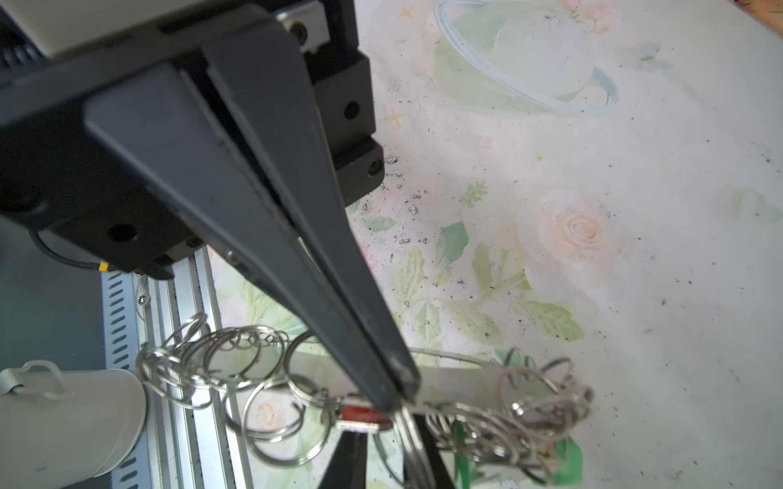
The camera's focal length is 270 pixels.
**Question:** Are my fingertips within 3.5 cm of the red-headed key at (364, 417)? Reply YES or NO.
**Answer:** YES.

